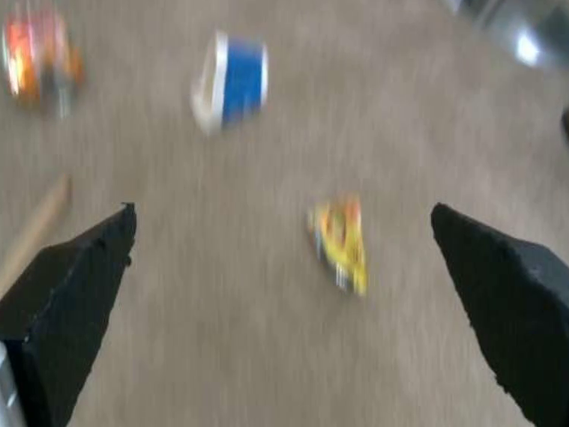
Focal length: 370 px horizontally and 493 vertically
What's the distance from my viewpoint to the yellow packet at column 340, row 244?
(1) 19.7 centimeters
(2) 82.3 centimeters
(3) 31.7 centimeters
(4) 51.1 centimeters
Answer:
(4) 51.1 centimeters
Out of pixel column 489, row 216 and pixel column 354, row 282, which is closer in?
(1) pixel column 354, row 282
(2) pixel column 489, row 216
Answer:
(1) pixel column 354, row 282
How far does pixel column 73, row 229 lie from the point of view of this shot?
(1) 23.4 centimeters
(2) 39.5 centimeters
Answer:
(2) 39.5 centimeters
